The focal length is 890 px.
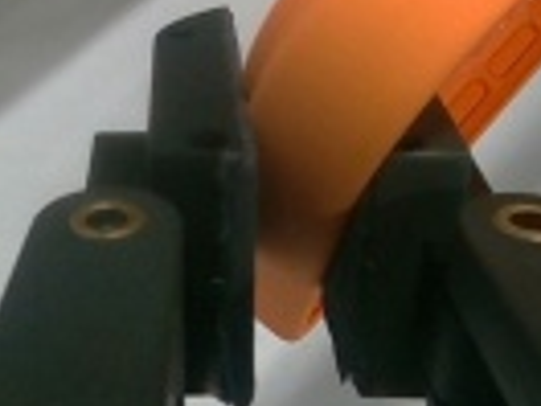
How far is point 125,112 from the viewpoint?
0.206 meters

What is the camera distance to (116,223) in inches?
3.09

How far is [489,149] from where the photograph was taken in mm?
239

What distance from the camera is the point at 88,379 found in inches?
2.36

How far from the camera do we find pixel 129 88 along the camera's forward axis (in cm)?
21.0

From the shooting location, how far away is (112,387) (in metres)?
0.060

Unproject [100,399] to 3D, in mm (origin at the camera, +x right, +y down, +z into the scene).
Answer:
(-11, 13, 59)

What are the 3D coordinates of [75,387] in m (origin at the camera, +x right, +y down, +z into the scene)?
(-0.013, 0.012, 0.059)

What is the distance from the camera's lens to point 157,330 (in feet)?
0.214

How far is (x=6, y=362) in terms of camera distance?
6.1cm

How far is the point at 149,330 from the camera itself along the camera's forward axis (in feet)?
0.213
